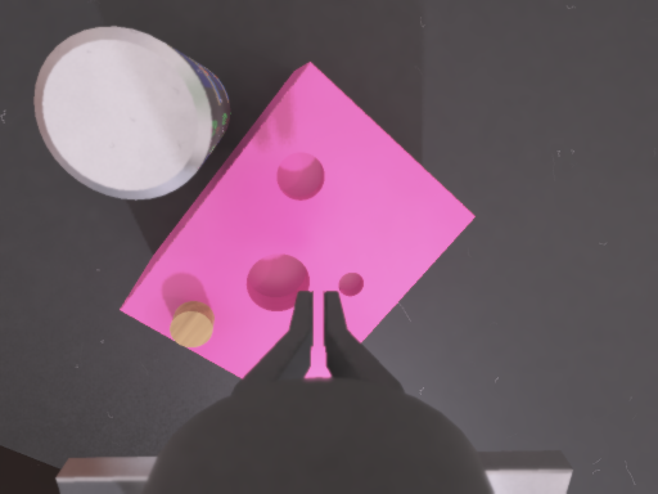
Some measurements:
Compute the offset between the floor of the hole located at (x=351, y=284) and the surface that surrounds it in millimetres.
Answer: 8 mm
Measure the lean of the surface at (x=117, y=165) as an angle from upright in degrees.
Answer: 90°
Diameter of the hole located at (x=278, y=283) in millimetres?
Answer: 33 mm
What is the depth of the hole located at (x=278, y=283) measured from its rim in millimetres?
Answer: 17 mm
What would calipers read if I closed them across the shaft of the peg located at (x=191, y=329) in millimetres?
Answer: 20 mm
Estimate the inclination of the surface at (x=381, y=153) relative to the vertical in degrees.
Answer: 90°
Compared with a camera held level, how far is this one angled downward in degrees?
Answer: 68°
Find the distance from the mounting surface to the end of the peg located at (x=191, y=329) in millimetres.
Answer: 11 mm
